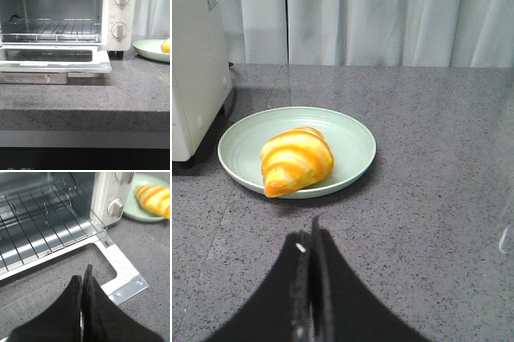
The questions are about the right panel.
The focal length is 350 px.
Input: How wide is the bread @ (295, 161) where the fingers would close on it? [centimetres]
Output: ~7.9 cm.
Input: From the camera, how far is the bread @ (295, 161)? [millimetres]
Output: ~357 mm.
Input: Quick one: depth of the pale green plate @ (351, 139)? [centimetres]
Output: ~47.4 cm.
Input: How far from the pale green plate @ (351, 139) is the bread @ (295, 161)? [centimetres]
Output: ~14.1 cm.
